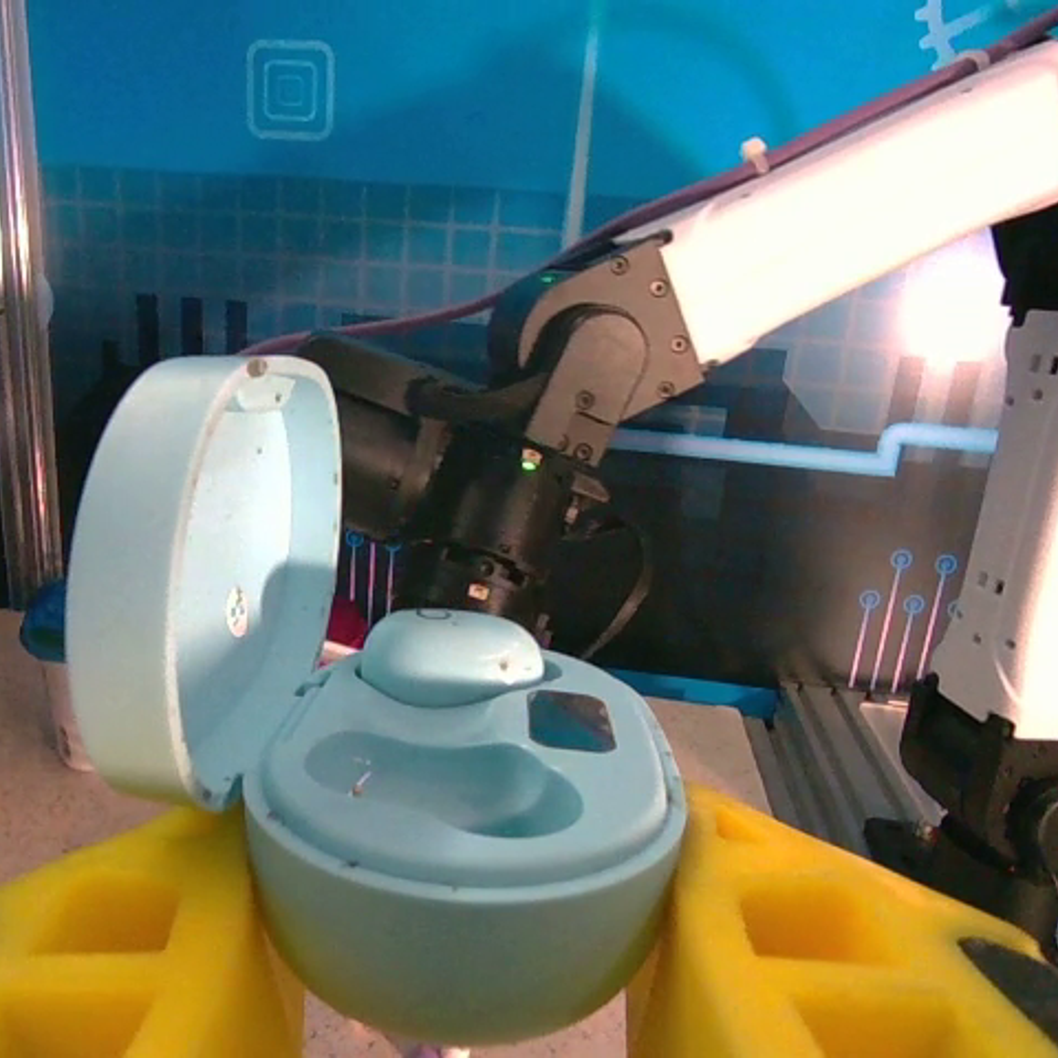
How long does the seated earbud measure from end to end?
~20 mm
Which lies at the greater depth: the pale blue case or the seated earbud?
The seated earbud
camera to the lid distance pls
~82 mm
